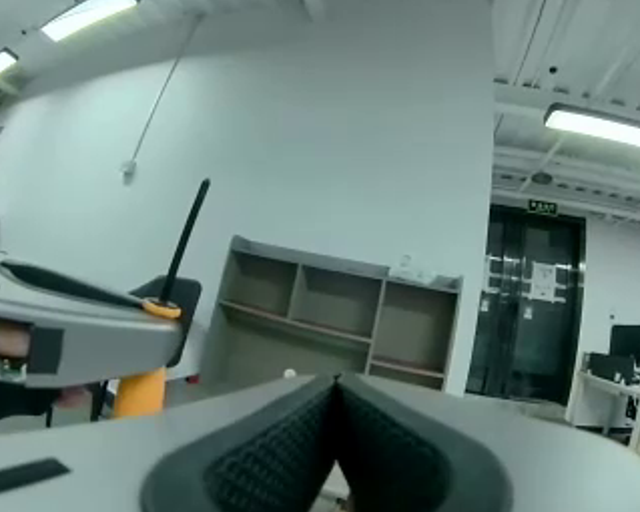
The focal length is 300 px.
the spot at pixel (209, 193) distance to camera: 140.1 centimeters
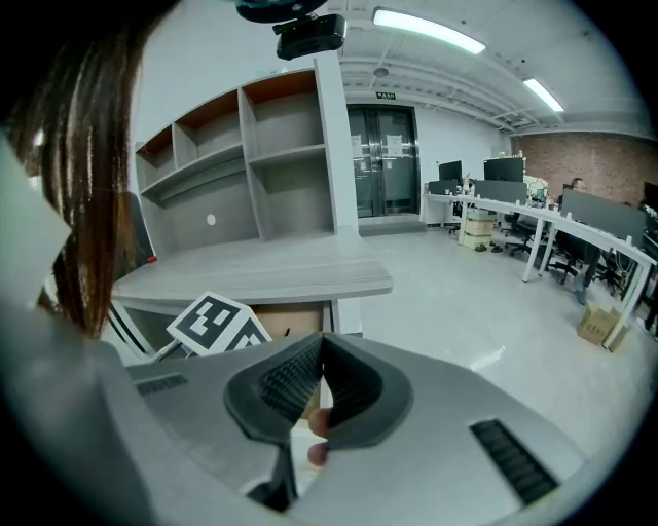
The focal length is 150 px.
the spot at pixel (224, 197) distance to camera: 54.9 centimeters
